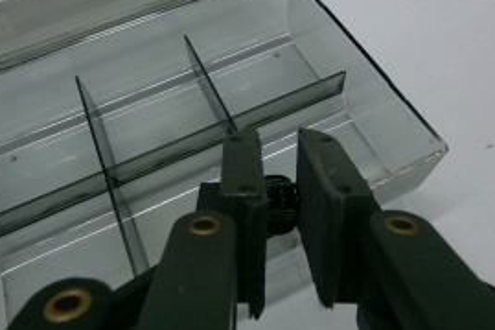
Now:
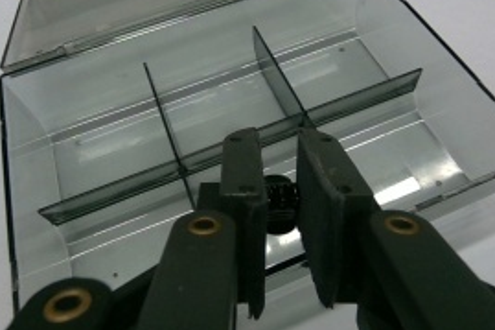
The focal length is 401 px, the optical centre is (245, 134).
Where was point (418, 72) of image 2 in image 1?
[343, 75]
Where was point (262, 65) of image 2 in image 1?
[197, 73]
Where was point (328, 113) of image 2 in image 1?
[259, 117]
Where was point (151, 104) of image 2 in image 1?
[85, 116]
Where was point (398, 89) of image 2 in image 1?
[327, 91]
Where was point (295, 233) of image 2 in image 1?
hidden
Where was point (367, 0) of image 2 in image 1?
[295, 6]
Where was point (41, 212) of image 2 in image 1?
out of view
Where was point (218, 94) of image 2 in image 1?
[154, 104]
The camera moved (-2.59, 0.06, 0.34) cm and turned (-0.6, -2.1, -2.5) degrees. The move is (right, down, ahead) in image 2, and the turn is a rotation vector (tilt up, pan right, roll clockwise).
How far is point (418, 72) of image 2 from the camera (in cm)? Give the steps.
Same point in image 1: (343, 75)
Lens distortion: small
With the camera's turn undone = (343, 75) rotated by (0.6, 2.1, 2.5) degrees = (361, 75)
Shift in x = 361 - 418 = -57 px
Pixels from centre = 361 - 245 = 116 px
Depth = (focal length * move right - pixels from centre * move ahead) / shift = (401 * (-2.59) - 116 * 0.34) / (-57) = (-1038.59 - 39.44) / (-57) = -1078.03 / (-57) = 18.9 cm
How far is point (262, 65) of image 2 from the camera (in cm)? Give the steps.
Same point in image 1: (197, 73)
Lens distortion: small
With the camera's turn undone = (197, 73) rotated by (0.6, 2.1, 2.5) degrees = (215, 67)
Shift in x = 215 - 262 = -47 px
Pixels from centre = 215 - 245 = -30 px
Depth = (focal length * move right - pixels from centre * move ahead) / shift = (401 * (-2.59) - (-30) * 0.34) / (-47) = (-1038.59 - (-10.2)) / (-47) = -1028.39 / (-47) = 21.9 cm
